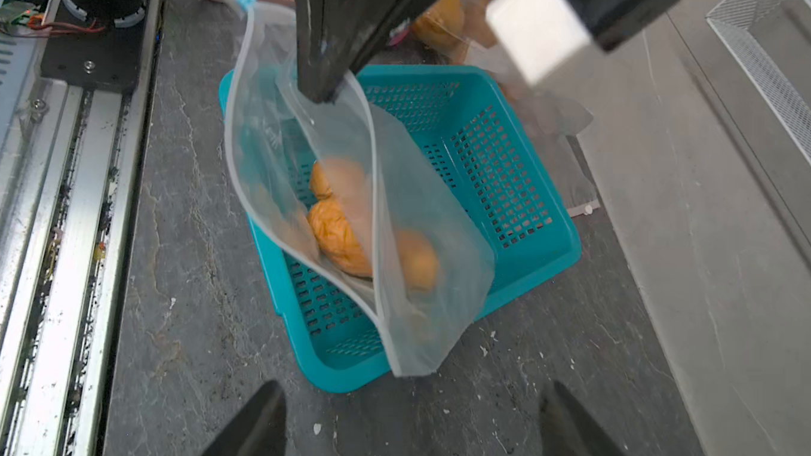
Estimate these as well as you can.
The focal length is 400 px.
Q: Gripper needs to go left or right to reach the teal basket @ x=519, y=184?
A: Right
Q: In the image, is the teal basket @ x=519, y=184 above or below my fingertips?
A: Above
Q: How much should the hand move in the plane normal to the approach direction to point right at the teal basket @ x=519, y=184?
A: Right: 122 mm, down: 154 mm
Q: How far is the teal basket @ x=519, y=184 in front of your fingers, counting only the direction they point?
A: About 386 mm
